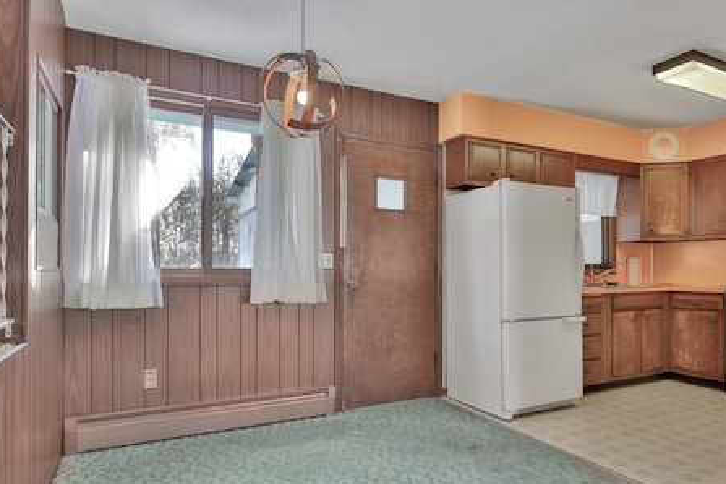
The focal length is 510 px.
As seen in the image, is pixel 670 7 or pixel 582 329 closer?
pixel 670 7

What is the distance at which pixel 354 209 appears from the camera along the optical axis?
3.94m

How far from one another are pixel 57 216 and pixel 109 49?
1.08m

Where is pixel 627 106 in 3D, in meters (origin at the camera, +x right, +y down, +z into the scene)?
(2.26, -1.16, 4.21)

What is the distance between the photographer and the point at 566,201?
3.72 meters

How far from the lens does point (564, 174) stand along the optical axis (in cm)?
441

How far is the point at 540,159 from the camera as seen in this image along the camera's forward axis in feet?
14.1

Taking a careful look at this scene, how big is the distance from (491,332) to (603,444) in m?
1.04

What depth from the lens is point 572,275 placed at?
146 inches

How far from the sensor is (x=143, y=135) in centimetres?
326

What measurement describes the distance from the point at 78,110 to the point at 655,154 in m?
4.79

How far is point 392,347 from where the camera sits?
4.01 m

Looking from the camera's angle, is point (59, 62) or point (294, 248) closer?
point (59, 62)

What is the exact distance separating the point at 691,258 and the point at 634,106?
5.90ft

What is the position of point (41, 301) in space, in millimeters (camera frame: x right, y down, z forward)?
(-1379, 266, 2384)

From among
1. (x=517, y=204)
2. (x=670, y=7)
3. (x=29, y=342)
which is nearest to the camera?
(x=29, y=342)

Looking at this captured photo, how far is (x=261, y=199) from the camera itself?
356 centimetres

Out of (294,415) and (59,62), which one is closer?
(59,62)

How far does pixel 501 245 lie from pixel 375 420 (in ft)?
4.97

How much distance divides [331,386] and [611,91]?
3126mm

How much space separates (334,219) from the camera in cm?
387

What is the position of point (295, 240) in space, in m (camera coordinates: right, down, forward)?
(-0.45, -0.01, 3.59)

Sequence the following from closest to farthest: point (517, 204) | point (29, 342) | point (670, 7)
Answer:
1. point (29, 342)
2. point (670, 7)
3. point (517, 204)
